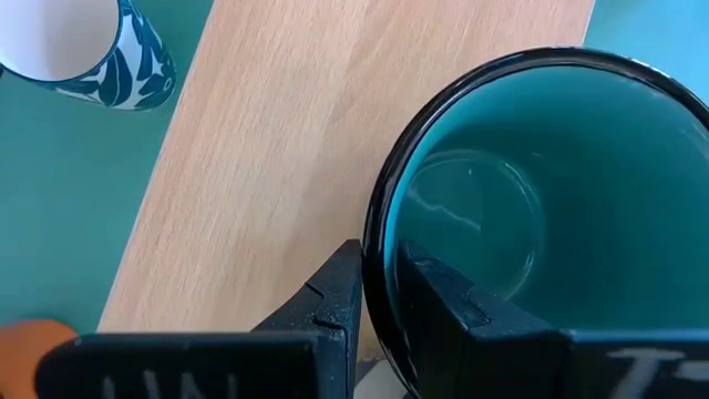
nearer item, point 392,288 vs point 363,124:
point 392,288
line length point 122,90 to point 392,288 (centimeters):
25.4
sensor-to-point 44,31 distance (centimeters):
22.4
